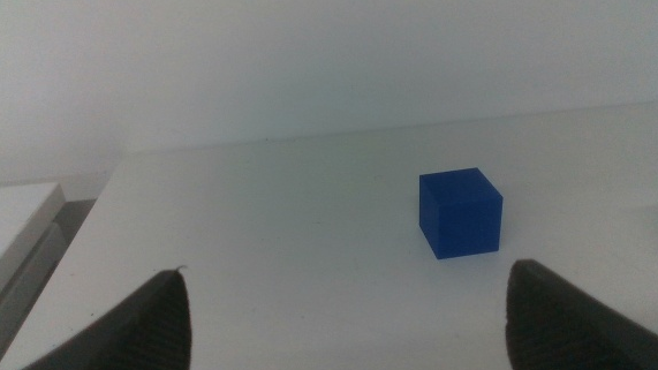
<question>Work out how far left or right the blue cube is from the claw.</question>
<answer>0.094 meters to the right</answer>
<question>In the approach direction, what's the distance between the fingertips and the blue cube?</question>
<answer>around 0.251 meters</answer>
